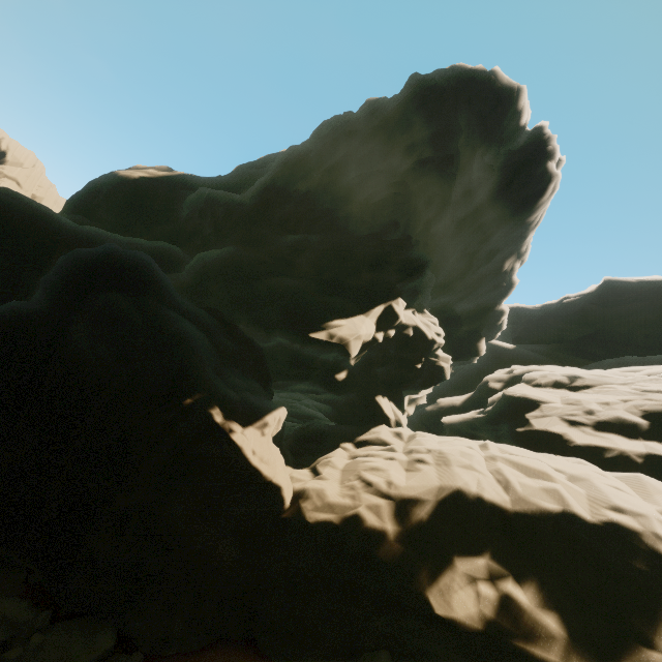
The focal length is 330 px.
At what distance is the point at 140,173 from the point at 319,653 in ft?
115

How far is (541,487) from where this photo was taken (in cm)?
984

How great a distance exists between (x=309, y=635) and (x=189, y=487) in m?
4.90

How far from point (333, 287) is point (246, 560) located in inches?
410

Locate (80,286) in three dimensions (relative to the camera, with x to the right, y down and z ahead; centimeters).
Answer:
(-639, -115, 844)

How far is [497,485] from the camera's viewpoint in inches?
390

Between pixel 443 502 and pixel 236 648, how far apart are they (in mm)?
6784

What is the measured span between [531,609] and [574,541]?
2379 millimetres

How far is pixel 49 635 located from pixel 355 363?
11.9 meters

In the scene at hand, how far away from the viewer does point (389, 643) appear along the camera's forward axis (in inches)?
327

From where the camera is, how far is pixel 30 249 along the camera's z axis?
12.9 m

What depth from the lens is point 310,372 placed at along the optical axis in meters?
13.8

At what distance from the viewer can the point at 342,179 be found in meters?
20.4

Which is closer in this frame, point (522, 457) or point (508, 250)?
point (522, 457)

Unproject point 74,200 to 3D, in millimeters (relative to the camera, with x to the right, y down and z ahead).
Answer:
(-23372, -11946, 30219)

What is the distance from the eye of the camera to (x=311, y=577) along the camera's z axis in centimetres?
849

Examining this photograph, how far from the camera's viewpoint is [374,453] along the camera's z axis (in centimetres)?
1191

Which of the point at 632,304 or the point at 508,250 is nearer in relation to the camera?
the point at 508,250

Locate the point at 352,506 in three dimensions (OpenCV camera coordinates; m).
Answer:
(0.58, 4.83, 9.12)

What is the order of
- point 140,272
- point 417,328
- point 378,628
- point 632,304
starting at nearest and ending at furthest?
point 378,628
point 140,272
point 417,328
point 632,304

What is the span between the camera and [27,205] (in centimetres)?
1360

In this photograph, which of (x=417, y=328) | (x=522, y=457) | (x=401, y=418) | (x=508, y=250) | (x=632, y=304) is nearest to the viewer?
(x=522, y=457)

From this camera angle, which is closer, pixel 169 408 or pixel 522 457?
pixel 169 408
